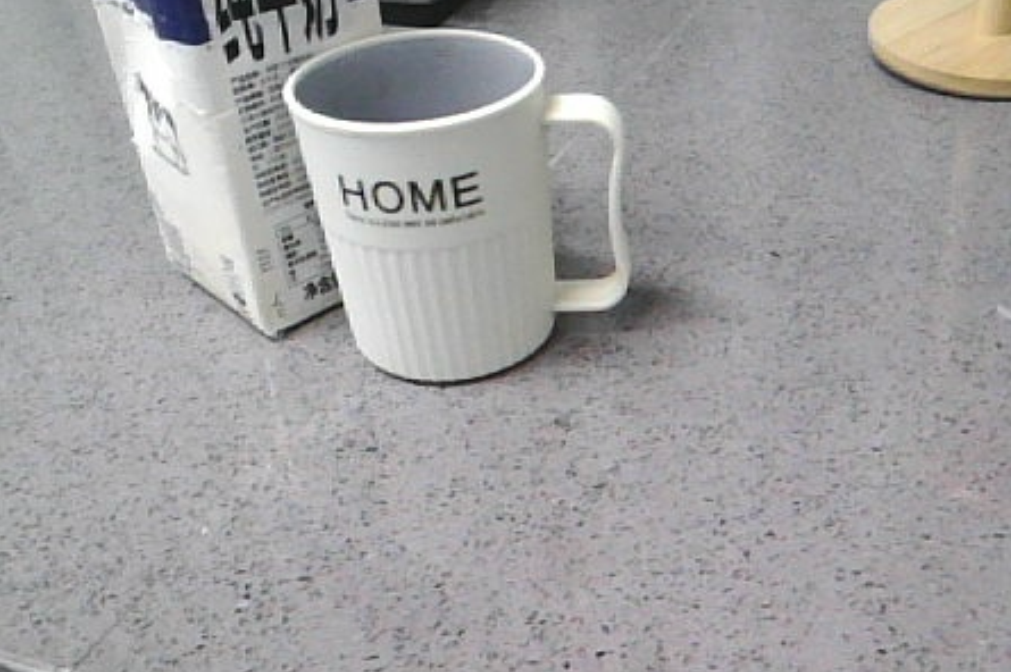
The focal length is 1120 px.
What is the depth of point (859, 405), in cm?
37.5
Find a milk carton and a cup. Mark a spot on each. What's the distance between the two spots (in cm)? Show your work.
Milk carton: pixel (203, 32), depth ≈ 34.6 cm
Cup: pixel (446, 130), depth ≈ 33.1 cm
Gap across the image ≈ 8.4 cm
Depth gap = 34.6 − 33.1 = 1.5 cm
Distance = √(gap across the image² + depth gap²) = √(8.4² + 1.5²) = 8.5 cm
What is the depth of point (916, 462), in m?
0.352
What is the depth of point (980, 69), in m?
0.553
